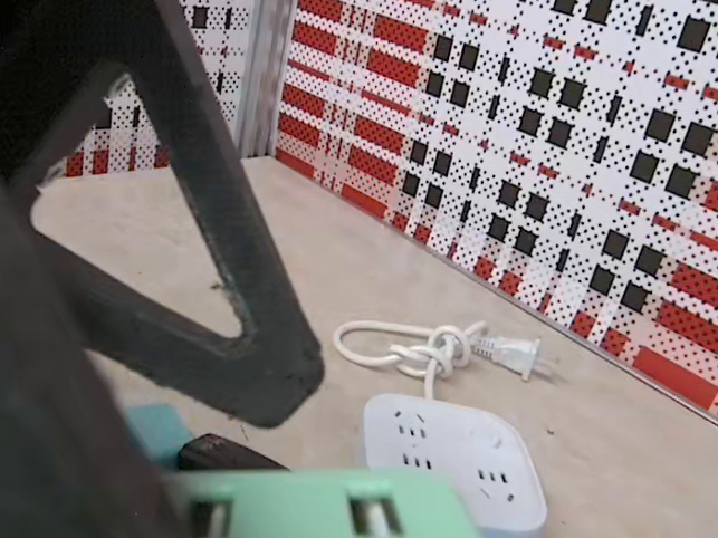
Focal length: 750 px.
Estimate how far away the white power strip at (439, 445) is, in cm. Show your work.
True span ≈ 10.8 cm
Opposite edges: (365, 406), (545, 501)
Apparent span = sqrt((545 - 365)^2 + (501 - 406)^2) = 204 px
Depth = focal length * true span / apparent span = 750 * 10.8 / 204 = 39.7 cm
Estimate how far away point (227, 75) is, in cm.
88.8
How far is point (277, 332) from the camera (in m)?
0.128
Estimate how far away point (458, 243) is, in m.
0.774
